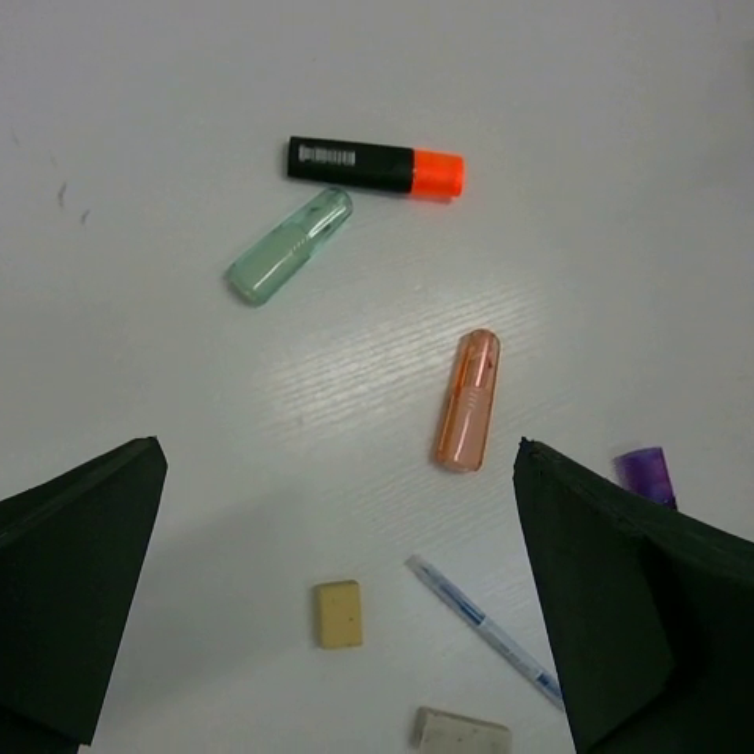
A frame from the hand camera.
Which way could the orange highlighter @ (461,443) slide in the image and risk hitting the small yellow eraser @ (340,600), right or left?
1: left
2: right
1

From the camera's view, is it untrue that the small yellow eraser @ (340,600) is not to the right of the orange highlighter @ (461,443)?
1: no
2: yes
1

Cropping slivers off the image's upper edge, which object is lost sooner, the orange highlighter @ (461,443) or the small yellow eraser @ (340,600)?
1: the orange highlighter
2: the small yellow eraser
1

